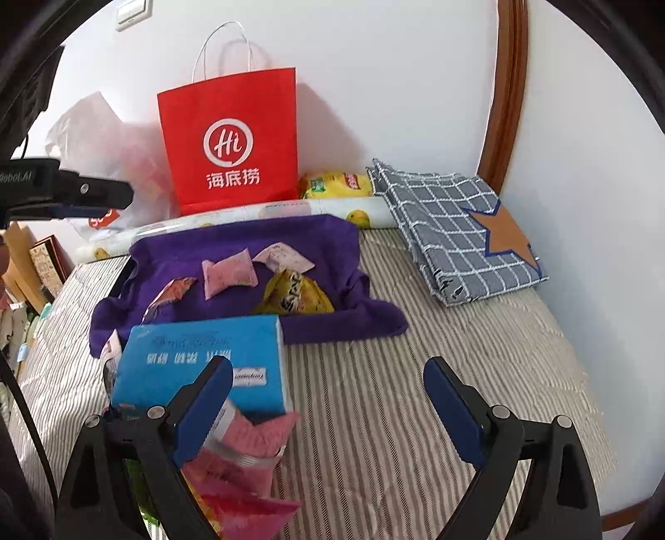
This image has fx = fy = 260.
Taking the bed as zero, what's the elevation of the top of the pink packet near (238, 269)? Approximately 3.2 cm.
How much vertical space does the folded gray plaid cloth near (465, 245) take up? Approximately 9.1 cm.
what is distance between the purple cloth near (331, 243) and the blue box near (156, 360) Approximately 26.7 cm.
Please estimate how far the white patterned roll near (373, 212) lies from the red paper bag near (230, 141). Approximately 26.5 cm.
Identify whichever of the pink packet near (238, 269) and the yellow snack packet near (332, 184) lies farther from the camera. The yellow snack packet.
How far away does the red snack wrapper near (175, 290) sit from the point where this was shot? Approximately 28.2 cm.
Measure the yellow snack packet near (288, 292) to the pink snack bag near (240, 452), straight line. Approximately 15.8 cm.
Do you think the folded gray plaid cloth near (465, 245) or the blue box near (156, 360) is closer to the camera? The blue box.
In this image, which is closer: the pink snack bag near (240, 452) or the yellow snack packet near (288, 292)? The pink snack bag.
